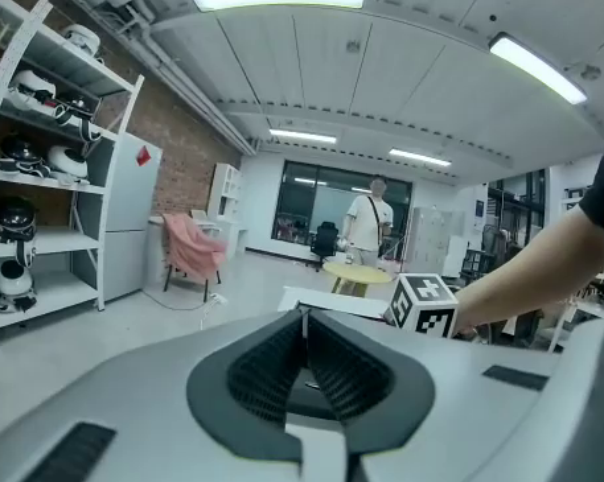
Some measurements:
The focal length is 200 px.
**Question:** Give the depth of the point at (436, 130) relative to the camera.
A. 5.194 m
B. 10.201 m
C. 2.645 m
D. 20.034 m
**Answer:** C

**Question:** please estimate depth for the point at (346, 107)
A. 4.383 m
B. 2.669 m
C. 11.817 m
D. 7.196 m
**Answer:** B

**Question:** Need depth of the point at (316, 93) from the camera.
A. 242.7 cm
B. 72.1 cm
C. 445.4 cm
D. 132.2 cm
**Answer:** A

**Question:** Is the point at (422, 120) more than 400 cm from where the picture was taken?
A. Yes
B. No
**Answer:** B

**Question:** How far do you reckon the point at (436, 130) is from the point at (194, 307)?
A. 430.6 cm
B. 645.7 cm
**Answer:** A

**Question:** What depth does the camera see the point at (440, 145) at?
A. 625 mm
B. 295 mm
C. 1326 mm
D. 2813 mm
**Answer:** D

